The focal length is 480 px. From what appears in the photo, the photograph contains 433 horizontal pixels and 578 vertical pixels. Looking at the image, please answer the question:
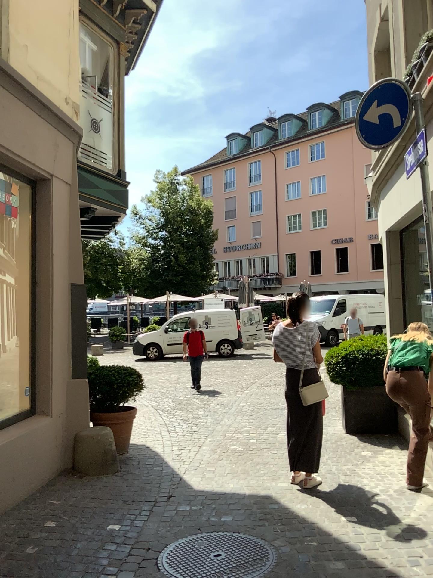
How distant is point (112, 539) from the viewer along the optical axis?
126 inches

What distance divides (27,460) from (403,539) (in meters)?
2.94

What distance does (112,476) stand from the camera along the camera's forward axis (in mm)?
4488

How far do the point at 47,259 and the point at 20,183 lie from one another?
0.74 metres

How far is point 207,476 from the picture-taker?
4430 millimetres

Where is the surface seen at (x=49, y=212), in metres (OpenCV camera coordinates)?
(-1.61, -0.72, 4.59)

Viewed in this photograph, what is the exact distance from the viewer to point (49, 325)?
15.0ft

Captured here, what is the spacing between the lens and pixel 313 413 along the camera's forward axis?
4.24 meters

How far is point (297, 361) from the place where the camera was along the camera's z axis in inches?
167

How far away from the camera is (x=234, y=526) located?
3.32 metres

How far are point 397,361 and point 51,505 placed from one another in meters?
3.04

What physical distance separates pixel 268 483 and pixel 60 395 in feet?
6.98

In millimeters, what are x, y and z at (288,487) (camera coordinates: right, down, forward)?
(608, 1709, 4090)

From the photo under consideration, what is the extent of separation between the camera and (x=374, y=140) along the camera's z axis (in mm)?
4000

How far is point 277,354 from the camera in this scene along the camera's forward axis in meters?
4.38

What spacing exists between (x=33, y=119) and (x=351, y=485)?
4201 mm

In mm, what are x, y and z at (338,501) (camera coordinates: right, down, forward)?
(931, 1645, 3688)

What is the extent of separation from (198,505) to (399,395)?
6.11 ft
